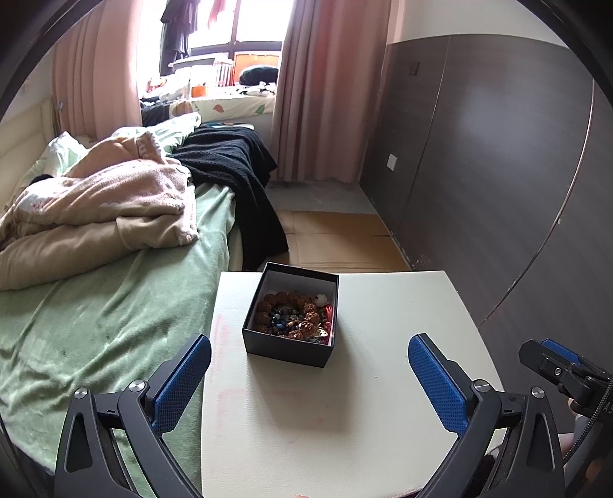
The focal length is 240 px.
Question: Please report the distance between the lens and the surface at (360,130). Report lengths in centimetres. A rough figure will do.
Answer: 136 cm.

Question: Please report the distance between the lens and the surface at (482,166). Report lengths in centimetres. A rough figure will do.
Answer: 60 cm.

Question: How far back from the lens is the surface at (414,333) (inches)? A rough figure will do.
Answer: 13 in.

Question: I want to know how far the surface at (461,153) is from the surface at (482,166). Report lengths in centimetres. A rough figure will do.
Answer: 13 cm.

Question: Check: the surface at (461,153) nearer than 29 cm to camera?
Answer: No.

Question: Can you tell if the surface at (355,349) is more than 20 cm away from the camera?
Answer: Yes.

